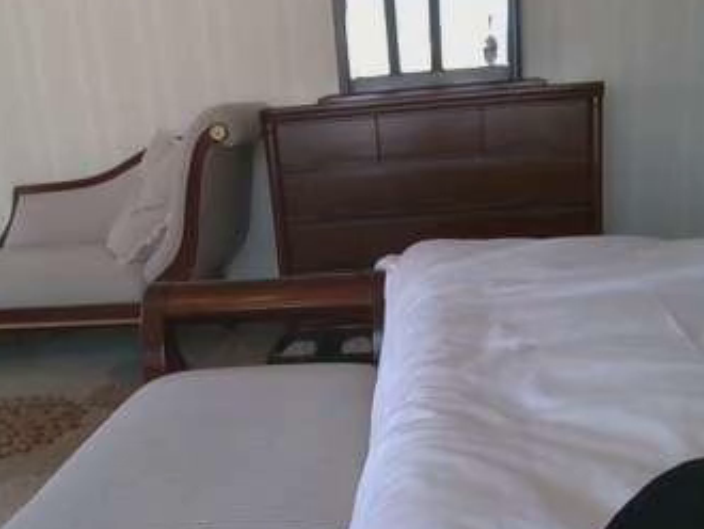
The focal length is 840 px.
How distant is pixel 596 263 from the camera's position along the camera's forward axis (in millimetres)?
1267

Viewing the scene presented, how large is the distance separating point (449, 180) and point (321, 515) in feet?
6.95

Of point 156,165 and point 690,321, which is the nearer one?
point 690,321

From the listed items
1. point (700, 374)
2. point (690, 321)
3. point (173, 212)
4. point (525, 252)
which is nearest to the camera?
point (700, 374)

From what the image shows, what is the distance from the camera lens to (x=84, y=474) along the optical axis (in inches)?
44.10

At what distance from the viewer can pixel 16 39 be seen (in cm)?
351.3

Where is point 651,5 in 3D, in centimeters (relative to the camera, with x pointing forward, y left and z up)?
(323.6, -111.4, 95.6)

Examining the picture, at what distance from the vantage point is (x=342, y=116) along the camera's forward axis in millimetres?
2954

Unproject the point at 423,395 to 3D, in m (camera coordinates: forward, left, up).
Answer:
(0.849, -0.073, -0.134)

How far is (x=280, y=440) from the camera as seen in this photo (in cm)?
116.5

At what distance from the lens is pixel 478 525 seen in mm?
558

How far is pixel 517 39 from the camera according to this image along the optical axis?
327.1cm

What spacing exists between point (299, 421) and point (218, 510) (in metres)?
0.27

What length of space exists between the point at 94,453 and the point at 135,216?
2024 millimetres

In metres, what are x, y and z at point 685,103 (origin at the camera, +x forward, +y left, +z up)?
(3.288, -1.276, 0.610)

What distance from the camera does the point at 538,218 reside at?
2.95 meters

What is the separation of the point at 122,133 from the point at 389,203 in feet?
4.11

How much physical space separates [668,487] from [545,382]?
0.37 metres

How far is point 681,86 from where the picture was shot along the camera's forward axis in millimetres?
3277

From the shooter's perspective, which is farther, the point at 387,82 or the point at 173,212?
the point at 387,82

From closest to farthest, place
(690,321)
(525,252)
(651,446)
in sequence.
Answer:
(651,446) → (690,321) → (525,252)

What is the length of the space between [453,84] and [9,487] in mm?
2147

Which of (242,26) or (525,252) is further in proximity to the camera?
(242,26)
